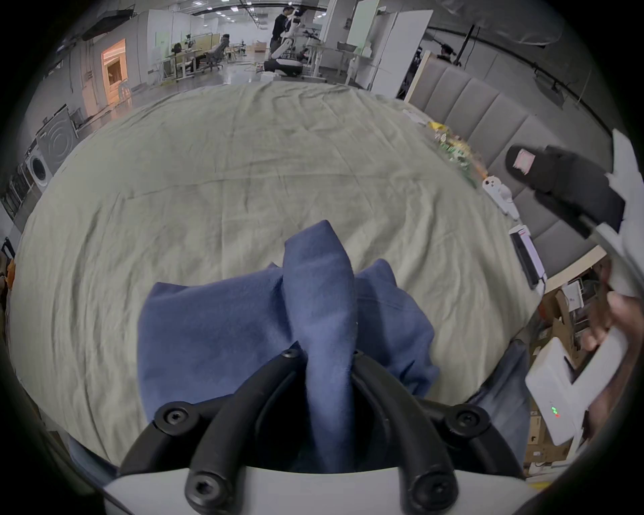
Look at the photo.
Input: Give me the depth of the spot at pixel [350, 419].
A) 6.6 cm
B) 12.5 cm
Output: A
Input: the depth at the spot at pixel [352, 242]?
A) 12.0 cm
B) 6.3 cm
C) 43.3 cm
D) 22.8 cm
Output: D
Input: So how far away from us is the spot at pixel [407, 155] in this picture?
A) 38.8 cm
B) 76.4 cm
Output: A
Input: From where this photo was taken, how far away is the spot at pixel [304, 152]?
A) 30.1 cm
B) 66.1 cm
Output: A
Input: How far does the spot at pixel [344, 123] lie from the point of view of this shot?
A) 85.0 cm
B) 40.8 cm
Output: B
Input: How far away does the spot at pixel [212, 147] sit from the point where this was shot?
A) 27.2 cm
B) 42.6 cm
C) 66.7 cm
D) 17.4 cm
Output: A
